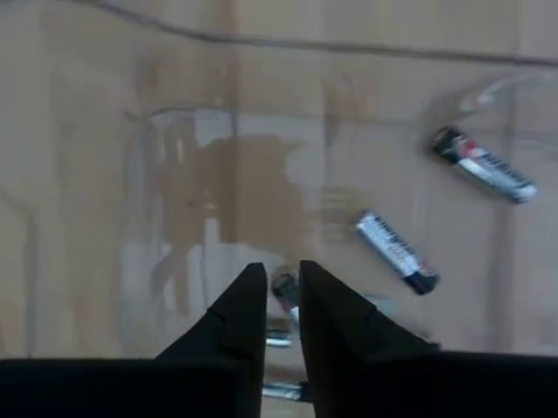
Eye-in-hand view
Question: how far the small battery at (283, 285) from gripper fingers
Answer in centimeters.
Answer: 8.5 centimeters

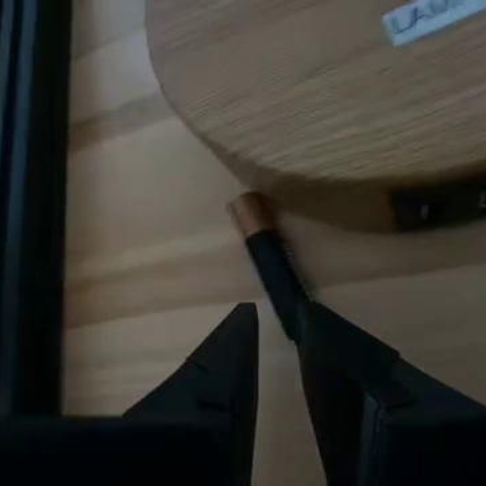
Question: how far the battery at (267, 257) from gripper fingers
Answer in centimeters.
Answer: 2.0 centimeters

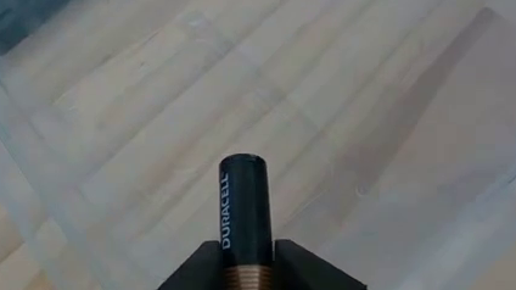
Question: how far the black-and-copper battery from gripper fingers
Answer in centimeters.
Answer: 1.2 centimeters

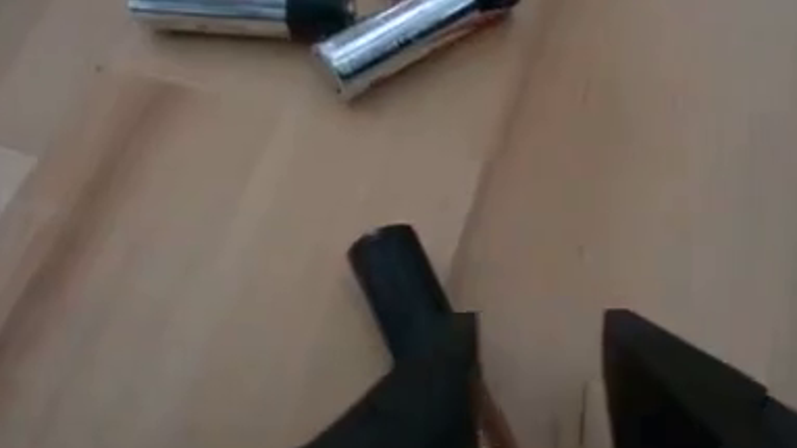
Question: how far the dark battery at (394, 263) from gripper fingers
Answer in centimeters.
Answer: 3.2 centimeters

